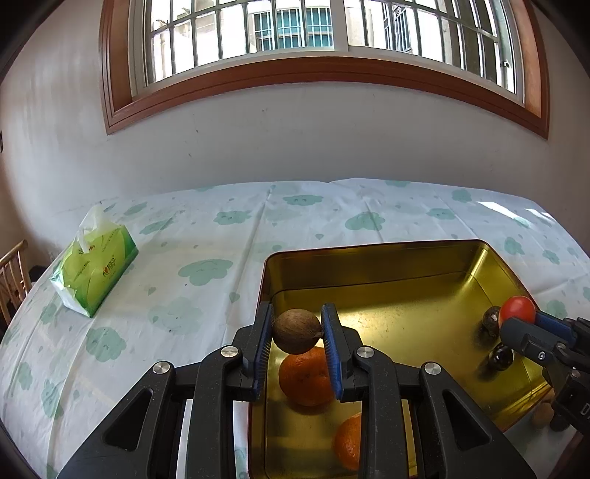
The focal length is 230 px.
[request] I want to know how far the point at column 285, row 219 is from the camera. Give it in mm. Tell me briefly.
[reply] Maybe 333 mm.
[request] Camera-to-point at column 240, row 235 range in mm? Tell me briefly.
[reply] Close to 305 mm.
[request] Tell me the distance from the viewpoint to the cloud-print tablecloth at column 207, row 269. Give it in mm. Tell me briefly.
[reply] It's about 253 mm away.
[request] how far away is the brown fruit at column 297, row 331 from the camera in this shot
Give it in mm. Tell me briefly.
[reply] It's about 103 mm away.
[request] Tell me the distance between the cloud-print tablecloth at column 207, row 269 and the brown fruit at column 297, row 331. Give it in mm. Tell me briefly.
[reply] They're about 185 mm apart.
